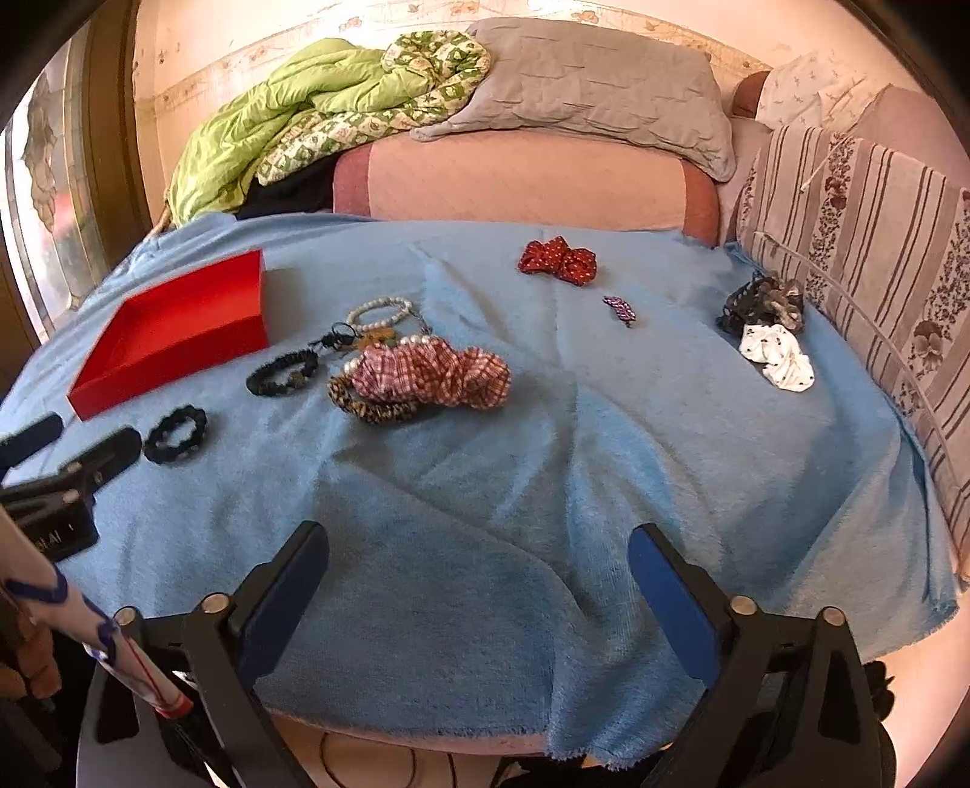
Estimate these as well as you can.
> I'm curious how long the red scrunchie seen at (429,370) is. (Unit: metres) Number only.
0.093
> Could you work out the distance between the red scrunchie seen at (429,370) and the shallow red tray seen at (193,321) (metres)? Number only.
0.346
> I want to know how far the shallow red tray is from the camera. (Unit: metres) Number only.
0.335
